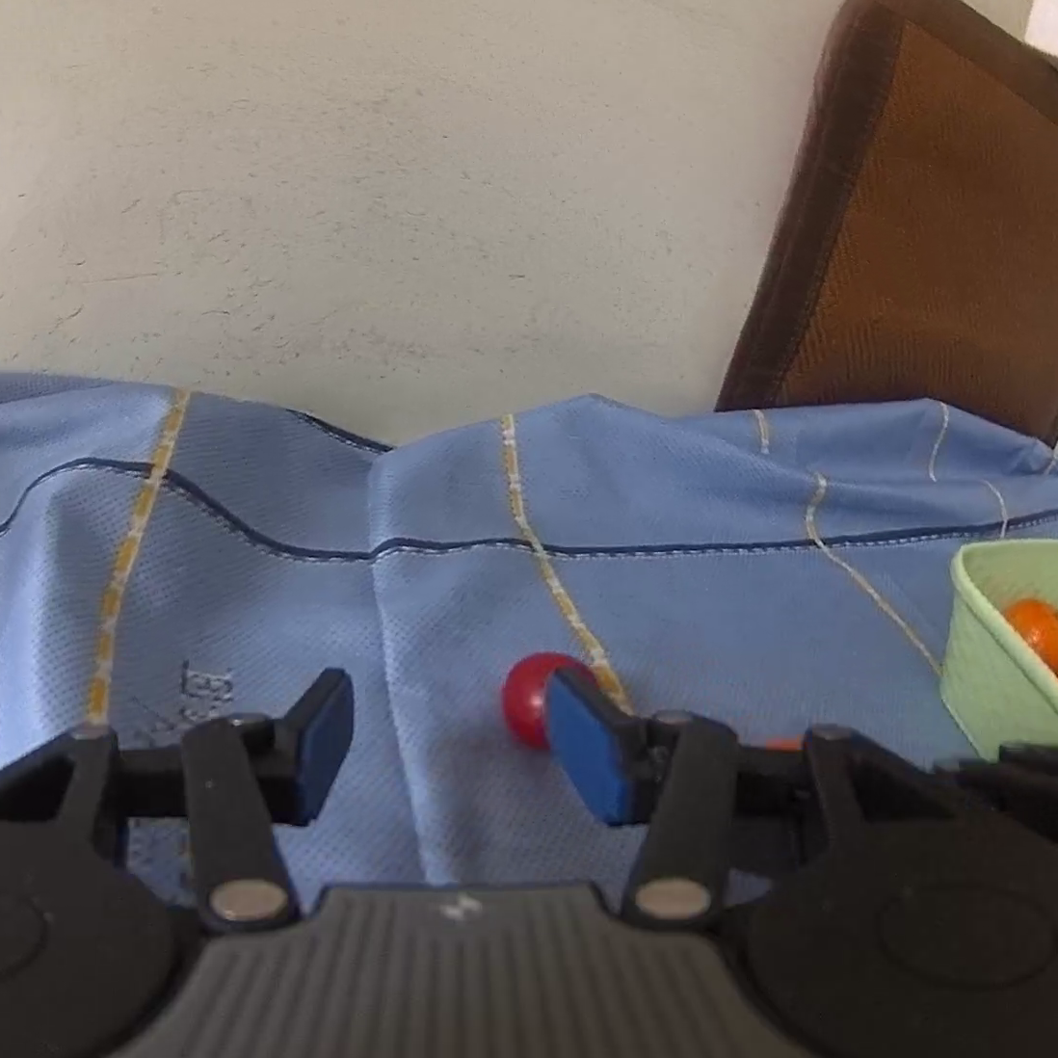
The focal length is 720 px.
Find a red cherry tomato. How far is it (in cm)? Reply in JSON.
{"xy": [525, 688], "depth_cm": 18.6}
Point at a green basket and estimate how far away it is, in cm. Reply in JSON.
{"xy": [1001, 692], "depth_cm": 18.9}
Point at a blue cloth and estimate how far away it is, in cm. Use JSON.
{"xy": [300, 548], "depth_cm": 25.2}
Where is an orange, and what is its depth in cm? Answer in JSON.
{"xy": [1039, 622], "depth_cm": 22.2}
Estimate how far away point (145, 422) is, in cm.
23.7
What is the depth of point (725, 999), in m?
0.04
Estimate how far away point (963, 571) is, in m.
0.21
